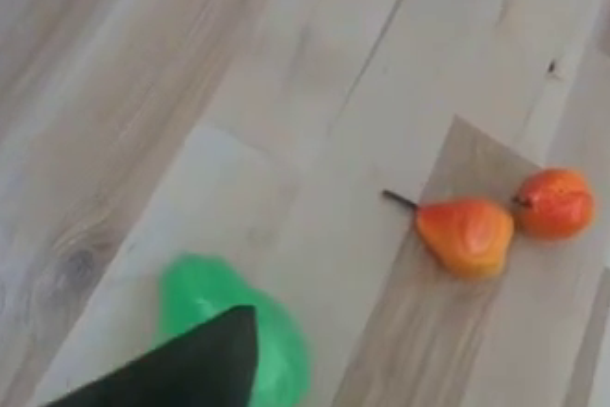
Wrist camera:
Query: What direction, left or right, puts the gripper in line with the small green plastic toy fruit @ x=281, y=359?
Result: Should be left.
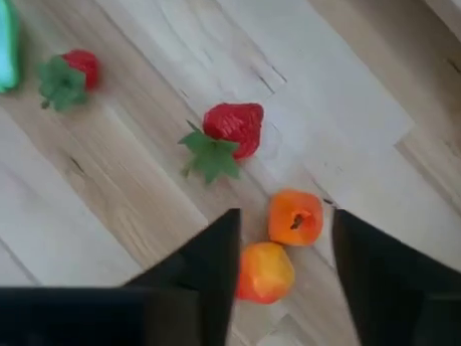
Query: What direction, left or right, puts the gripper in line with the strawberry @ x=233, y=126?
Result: Should be left.
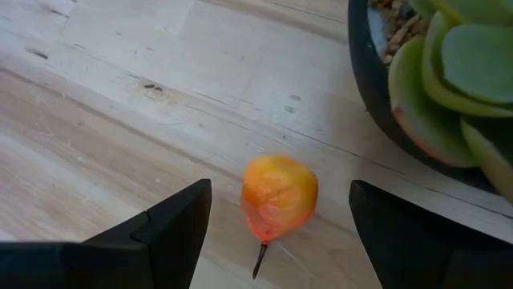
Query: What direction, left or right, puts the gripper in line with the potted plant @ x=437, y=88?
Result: Should be right.
